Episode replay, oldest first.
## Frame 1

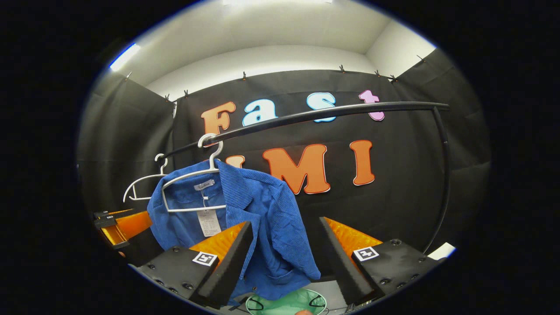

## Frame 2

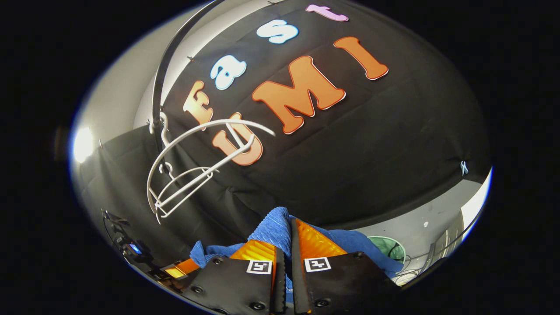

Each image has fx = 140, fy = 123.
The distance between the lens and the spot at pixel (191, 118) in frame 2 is 784 mm.
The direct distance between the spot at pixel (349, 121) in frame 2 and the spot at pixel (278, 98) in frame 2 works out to 368 mm.
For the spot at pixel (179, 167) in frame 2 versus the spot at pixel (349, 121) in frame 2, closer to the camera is the spot at pixel (349, 121) in frame 2.
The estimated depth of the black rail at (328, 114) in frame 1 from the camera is 208 mm.
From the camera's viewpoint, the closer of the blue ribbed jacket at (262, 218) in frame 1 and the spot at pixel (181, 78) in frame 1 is the blue ribbed jacket at (262, 218) in frame 1.
